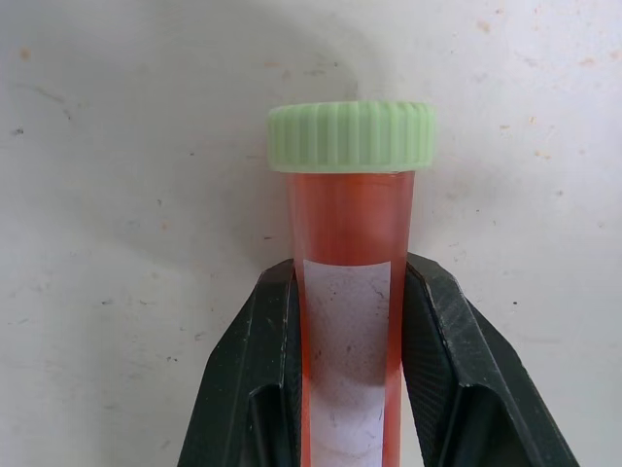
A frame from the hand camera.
**Question:** How far away does pixel 114,355 sit from the point where this was shot (centimetres)? Format: JSON
**Answer:** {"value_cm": 10.7}

**Question:** How far away does pixel 558,184 sit from the point where this was shot (centimetres)? Format: JSON
**Answer:** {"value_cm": 10.0}

**Question:** How far away does pixel 44,283 sit from the point where this was shot (centimetres)? Format: JSON
**Answer:** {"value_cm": 10.2}

**Question:** How far away does pixel 36,236 sit from the point where this was shot (centimetres)? Format: JSON
**Answer:** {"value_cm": 9.6}

**Question:** How far away does pixel 224,89 sit from the point where this was shot (centimetres)? Format: JSON
**Answer:** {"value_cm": 8.7}

**Question:** How far away does pixel 124,28 sit from the point where this was shot (centimetres)? Format: JSON
**Answer:** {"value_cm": 8.3}

